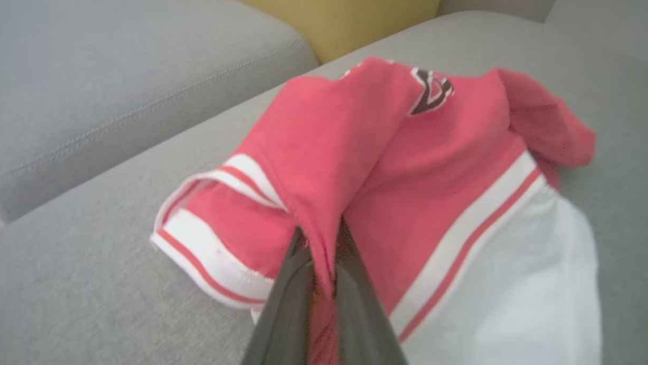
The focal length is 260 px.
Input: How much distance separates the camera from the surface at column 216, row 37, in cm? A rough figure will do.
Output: 44 centimeters
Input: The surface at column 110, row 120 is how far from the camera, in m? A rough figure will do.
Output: 0.34 meters
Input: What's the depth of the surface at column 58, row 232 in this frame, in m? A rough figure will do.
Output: 0.19 meters
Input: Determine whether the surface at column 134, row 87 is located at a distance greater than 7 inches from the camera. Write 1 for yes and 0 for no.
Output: 1
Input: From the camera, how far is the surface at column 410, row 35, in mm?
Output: 397 millimeters
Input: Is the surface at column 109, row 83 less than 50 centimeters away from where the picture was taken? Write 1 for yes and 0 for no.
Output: 1
